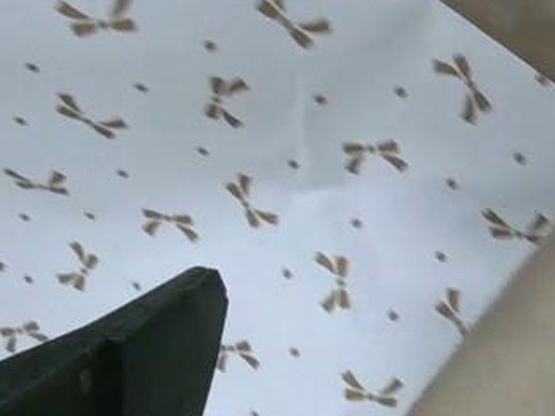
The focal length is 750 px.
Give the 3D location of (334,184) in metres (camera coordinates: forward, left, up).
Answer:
(0.208, -0.016, 0.006)

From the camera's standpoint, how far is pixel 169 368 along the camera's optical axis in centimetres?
12.8

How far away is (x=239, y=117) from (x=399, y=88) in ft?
0.143

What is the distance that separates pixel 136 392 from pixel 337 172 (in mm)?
103

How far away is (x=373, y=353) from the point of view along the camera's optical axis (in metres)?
0.211

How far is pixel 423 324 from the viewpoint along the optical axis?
0.207 m

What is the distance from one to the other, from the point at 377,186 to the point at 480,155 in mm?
31

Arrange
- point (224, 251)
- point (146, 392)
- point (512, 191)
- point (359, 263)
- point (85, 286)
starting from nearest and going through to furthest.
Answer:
point (146, 392)
point (512, 191)
point (359, 263)
point (224, 251)
point (85, 286)

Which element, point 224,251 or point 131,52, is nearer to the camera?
point 131,52

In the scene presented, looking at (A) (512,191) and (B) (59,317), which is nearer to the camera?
(A) (512,191)

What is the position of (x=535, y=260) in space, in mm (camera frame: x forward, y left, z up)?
(229, -82, -17)

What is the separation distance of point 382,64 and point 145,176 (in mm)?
82

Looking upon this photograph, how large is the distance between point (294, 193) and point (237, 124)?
0.083ft

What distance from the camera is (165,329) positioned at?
0.127 meters

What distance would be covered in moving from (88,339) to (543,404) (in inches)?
6.97

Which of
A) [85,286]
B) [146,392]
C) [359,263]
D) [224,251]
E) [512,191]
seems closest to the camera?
[146,392]

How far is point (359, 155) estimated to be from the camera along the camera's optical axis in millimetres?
199

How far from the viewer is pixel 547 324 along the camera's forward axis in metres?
0.232

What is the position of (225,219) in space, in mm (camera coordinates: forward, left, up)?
(229, 14, -3)

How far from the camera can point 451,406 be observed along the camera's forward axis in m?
0.252

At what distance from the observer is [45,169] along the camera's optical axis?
235mm

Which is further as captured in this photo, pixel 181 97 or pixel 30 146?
pixel 30 146

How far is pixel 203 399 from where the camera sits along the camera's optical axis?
0.144 meters
